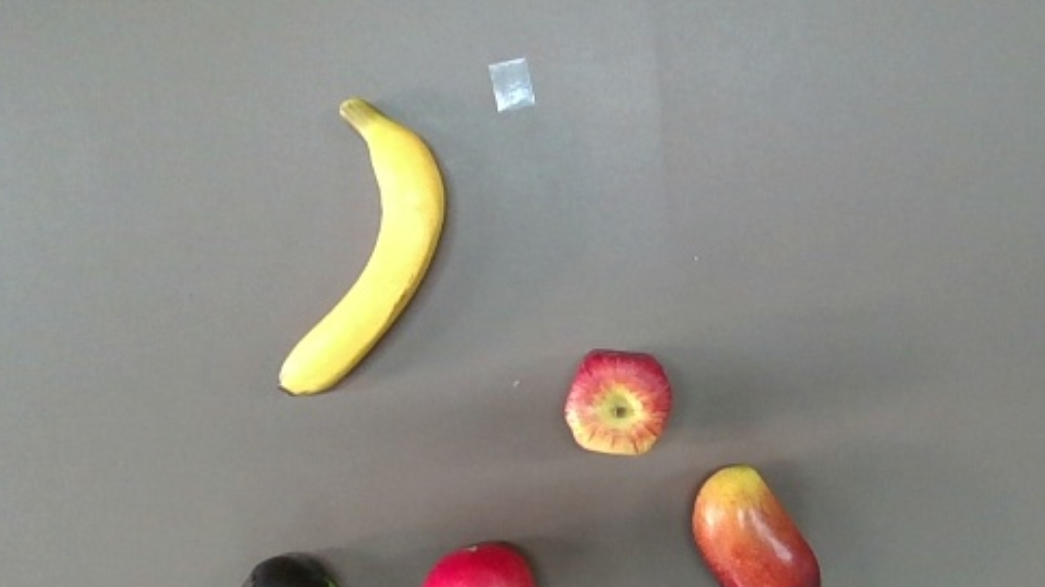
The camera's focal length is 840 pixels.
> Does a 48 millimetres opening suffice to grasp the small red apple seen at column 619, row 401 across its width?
no
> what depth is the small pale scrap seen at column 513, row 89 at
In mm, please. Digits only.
525
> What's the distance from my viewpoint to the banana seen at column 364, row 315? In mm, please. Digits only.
520
